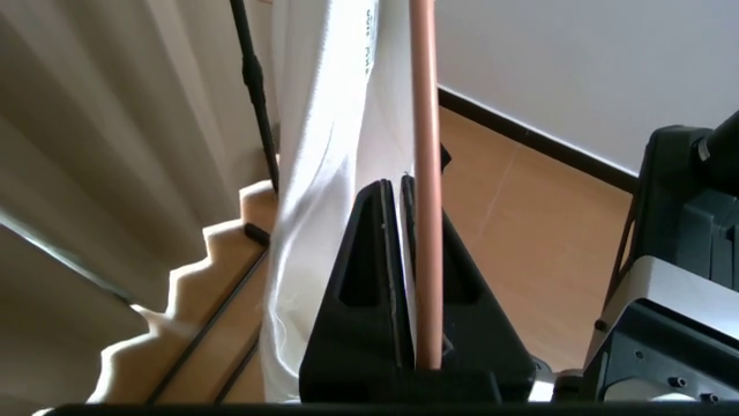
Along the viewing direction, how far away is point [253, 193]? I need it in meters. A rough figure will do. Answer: 1.47m.
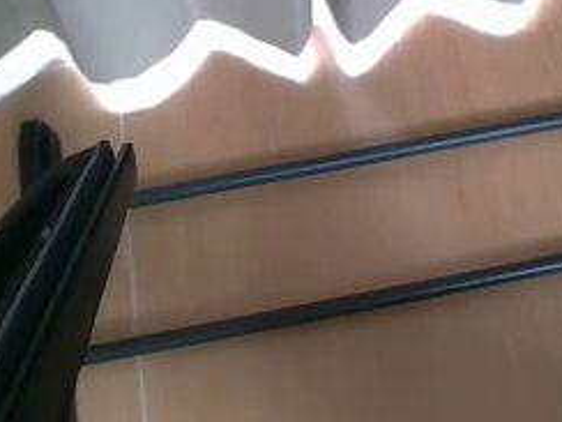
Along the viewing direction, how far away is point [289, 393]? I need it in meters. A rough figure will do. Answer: 0.77m.
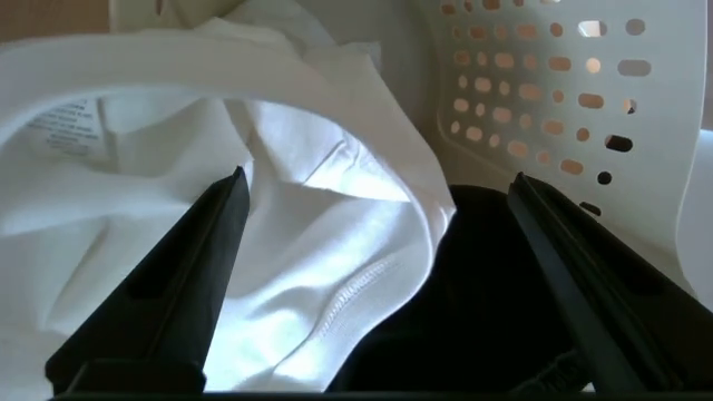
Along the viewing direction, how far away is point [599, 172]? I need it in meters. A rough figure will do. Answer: 0.35m.
